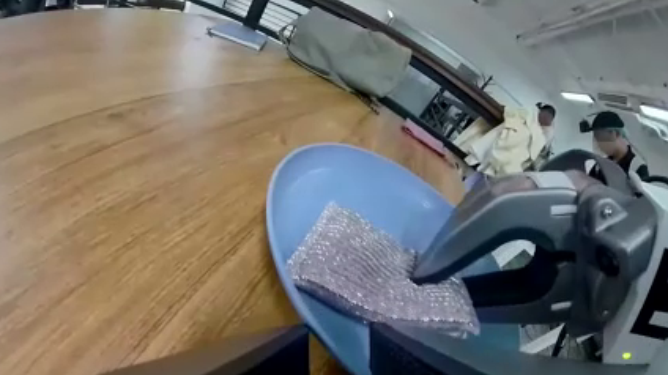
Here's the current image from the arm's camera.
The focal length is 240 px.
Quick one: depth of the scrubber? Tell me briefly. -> Depth: 0.147 m.
